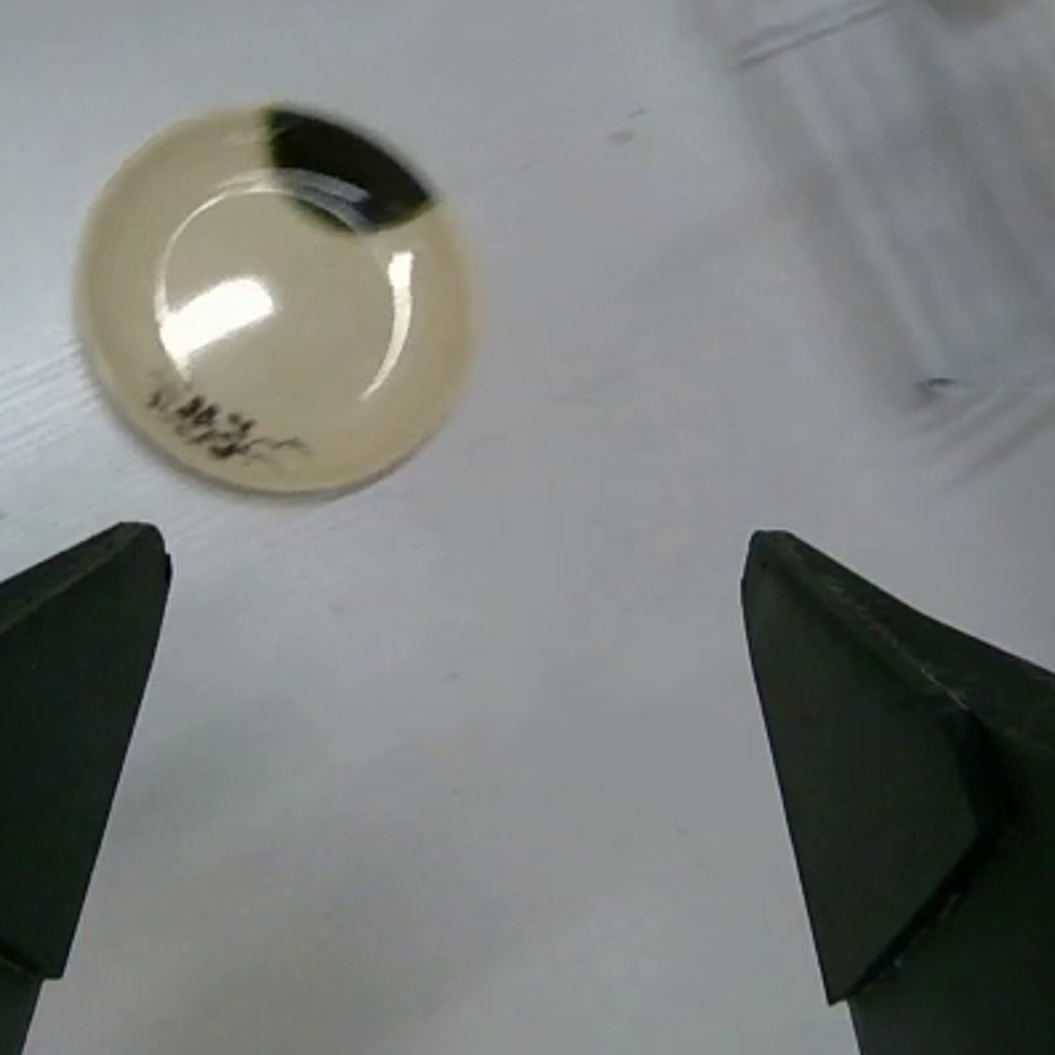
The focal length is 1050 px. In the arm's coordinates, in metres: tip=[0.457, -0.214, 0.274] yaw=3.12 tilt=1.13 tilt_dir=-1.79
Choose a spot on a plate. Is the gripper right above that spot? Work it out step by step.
Plate: at (278, 323)
Where the gripper would land: (205, 608)
Gap right in the picture ≈ 0.022 m
Gap up in the picture ≈ 0.111 m
Picture right, in the arm's axes = (cos(yaw), sin(yaw)) = (cos(3.12), sin(3.12)) = (-1.000, 0.022)
Picture up, in the arm's axes = (-sin(yaw), cos(yaw)) = (-0.022, -1.000)
Move = gap right · picture right + gap up · picture up = 0.022 · (-1.000, 0.022) + 0.111 · (-0.022, -1.000) = (-0.024, -0.111) m
Goal = tip + move = (0.457, -0.214) + (-0.024, -0.111) = (0.433, -0.325) m
Distance to move = √((-0.024)² + (-0.111)²) = 0.114 m
Lined up (within 0.02 m)? 0.114 ≥ 0.02, so no
